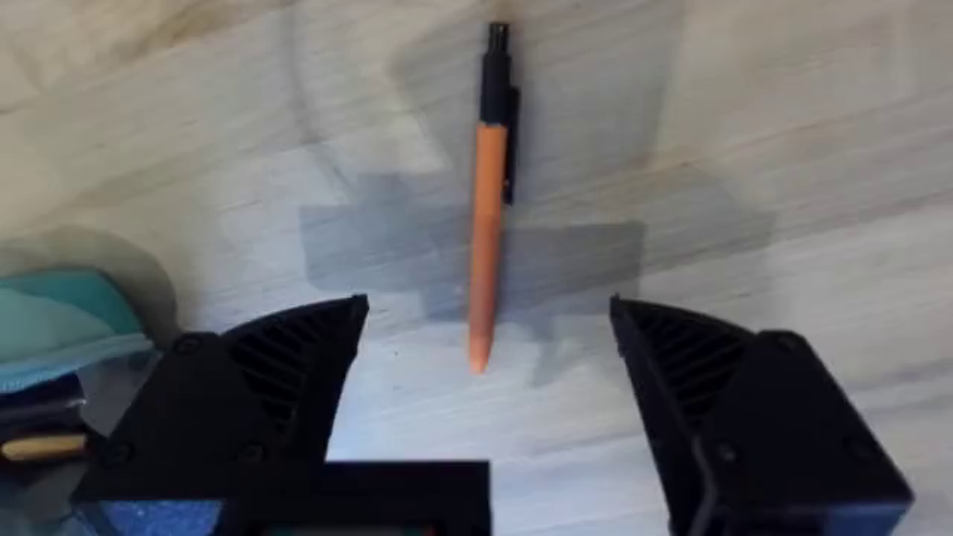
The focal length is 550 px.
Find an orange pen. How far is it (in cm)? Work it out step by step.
Position in the image: (495, 166)
Edge pixels: (473, 196), (512, 199)
Span in the image = √((512 - 473)² + (199 - 196)²) = 39 px
Actual span ≈ 1.5 cm
Depth = focal length · actual span / span in the image = 550 · 1.5 / 39 = 21.2 cm
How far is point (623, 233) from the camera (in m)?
0.219
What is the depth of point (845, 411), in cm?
11.9
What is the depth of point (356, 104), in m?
0.200
